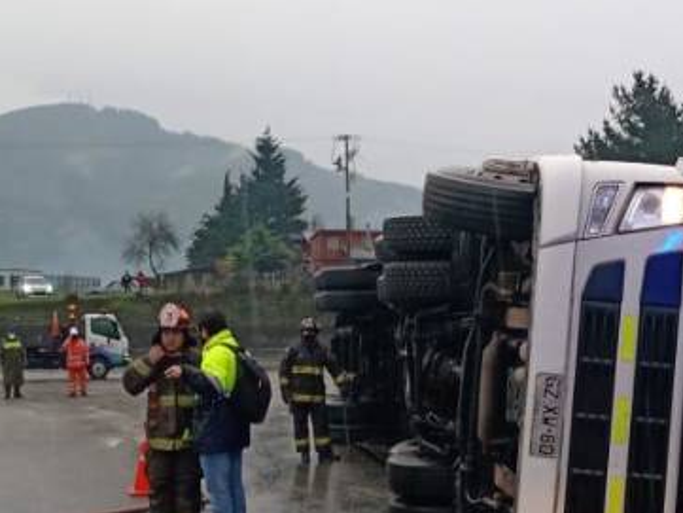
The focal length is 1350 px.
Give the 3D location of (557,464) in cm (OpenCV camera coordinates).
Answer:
(92, 89, 570)

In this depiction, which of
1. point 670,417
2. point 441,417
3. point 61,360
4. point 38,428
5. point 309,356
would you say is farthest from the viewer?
point 61,360

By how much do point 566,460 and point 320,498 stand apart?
22.7 ft

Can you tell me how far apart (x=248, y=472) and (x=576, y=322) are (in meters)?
9.13

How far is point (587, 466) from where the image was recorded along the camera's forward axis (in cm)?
567

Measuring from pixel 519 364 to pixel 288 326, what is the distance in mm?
49793

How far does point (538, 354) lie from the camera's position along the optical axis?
228 inches

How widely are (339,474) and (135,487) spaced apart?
2358mm

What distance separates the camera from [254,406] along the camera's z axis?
30.2 ft

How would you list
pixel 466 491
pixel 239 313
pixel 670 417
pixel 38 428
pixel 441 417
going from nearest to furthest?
pixel 670 417
pixel 466 491
pixel 441 417
pixel 38 428
pixel 239 313

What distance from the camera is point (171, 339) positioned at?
9341 mm

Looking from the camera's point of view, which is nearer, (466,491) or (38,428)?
(466,491)

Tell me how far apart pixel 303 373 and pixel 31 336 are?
3664 centimetres

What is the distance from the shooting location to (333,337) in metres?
16.2

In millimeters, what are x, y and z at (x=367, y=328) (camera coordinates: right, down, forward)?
(294, 792, 14907)

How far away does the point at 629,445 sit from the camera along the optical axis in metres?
5.63

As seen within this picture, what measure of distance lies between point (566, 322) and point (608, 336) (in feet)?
0.63

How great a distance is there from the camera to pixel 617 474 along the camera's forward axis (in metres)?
5.62

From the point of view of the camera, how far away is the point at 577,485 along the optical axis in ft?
18.6

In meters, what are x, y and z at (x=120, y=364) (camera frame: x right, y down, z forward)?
(-5.73, 2.84, 36.08)

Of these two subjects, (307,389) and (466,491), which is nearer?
(466,491)

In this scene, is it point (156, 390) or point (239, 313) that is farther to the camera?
point (239, 313)

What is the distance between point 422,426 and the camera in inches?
358
